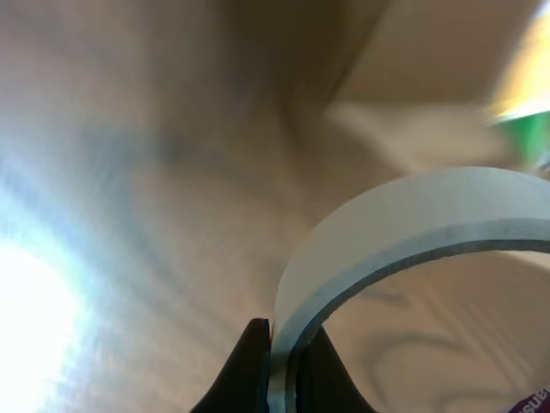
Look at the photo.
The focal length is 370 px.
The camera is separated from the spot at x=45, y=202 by 16.2 cm.
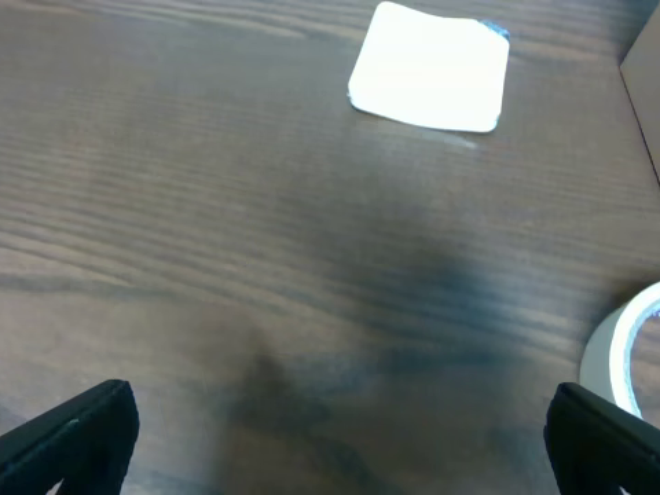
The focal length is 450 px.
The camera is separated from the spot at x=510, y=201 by 21.5 cm.
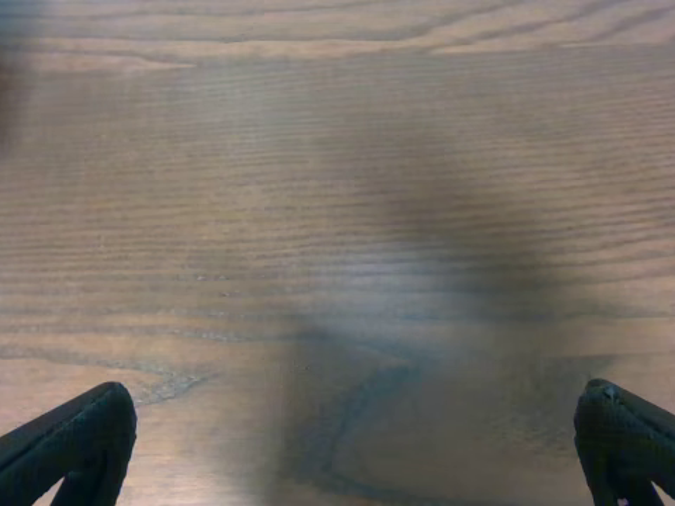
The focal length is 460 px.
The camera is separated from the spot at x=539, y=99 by 24.2 cm.
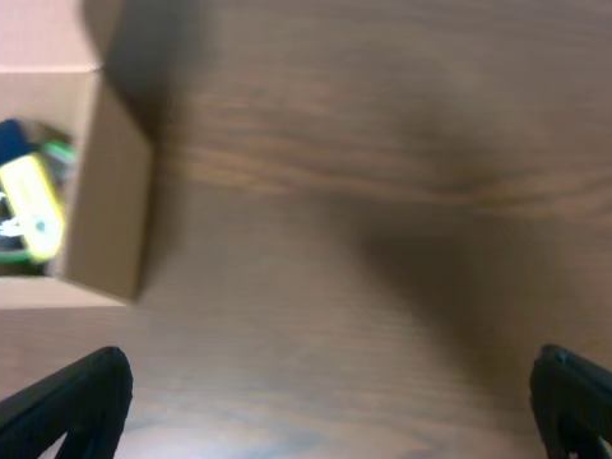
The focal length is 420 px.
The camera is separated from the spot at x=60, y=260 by 22.6 cm.
